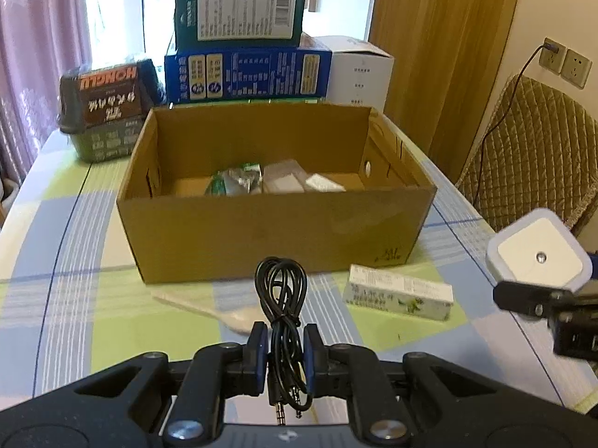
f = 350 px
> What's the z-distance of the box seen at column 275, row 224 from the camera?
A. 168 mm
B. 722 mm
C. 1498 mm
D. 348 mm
D
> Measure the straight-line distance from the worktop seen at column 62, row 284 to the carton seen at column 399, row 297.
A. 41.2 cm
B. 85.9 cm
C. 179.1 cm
A
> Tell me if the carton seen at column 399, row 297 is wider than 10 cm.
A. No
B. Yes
A
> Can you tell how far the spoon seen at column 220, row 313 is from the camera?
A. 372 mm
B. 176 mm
A
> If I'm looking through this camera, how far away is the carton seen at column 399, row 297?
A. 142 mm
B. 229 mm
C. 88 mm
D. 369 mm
D
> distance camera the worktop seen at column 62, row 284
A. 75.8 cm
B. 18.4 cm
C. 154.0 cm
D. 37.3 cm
D
